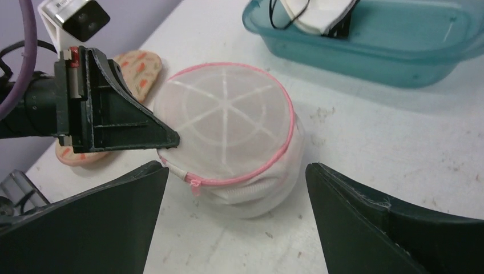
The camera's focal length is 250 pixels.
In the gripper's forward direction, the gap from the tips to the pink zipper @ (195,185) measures forty-two millimetres.
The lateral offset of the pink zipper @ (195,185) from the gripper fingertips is forty-two millimetres to the left.
